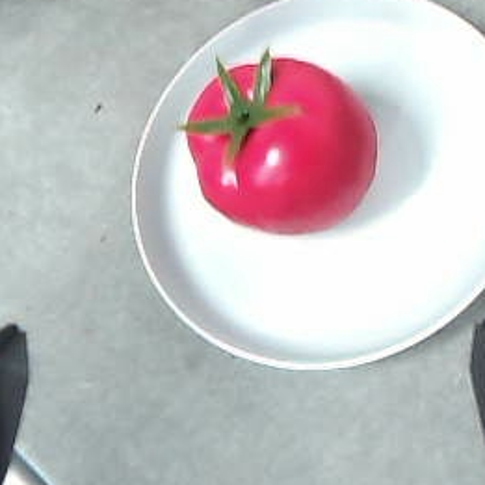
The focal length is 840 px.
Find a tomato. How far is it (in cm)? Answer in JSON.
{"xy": [281, 136], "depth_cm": 33.6}
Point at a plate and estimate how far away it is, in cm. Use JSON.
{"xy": [348, 294], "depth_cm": 36.5}
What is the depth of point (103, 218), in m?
0.428
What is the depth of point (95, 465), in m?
0.375
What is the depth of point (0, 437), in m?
0.111
